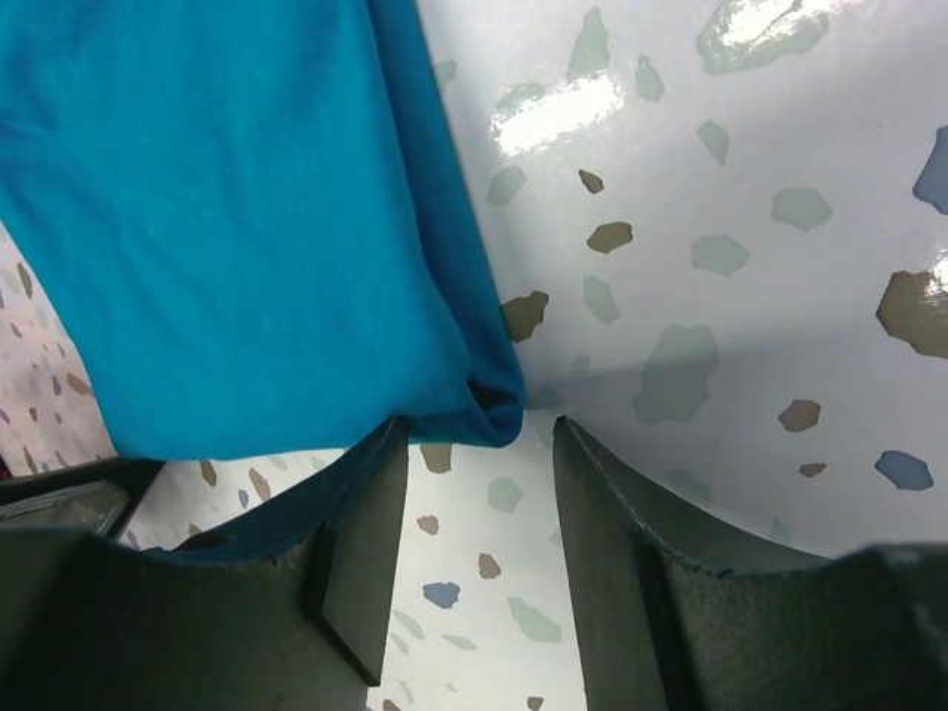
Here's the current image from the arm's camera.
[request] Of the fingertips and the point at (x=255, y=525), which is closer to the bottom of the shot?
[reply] the point at (x=255, y=525)
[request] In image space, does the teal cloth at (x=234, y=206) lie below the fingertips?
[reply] no
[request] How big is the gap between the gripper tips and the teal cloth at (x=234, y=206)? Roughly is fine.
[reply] approx. 9 cm
